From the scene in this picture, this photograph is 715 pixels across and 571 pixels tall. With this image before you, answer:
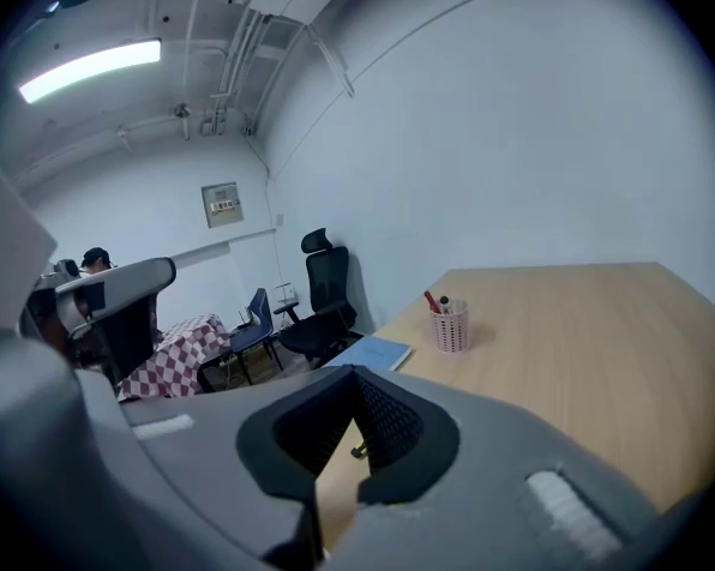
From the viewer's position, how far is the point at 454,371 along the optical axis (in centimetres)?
29.4

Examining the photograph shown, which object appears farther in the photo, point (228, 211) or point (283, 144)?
point (228, 211)

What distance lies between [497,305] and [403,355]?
1.056 feet

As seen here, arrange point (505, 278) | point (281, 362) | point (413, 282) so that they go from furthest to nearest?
point (281, 362), point (413, 282), point (505, 278)

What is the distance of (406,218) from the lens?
99.3 cm

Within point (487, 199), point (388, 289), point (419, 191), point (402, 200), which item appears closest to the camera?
point (487, 199)

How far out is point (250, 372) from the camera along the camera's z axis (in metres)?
1.635

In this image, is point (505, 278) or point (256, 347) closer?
point (505, 278)

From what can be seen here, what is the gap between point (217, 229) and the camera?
178.4 centimetres

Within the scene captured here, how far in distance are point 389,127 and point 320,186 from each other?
2.532 feet

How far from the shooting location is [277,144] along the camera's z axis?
1652 mm

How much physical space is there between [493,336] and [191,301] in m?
2.625

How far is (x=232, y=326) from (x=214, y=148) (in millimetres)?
2295

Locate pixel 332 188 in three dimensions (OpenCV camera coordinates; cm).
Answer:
(-19.4, -76.3, 132.0)

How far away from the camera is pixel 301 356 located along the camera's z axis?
175.8cm

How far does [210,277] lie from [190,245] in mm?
450

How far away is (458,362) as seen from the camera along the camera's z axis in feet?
1.013

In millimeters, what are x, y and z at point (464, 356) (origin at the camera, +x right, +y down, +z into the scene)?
(212, 142, 318)

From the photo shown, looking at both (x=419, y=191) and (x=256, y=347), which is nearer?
(x=419, y=191)

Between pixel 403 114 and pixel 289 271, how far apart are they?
2.161 meters

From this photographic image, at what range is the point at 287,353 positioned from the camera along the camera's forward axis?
188.2 centimetres

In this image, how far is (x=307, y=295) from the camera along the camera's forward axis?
7.107ft

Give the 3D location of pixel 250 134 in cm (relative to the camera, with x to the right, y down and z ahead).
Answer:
(-145.8, -203.5, 179.8)
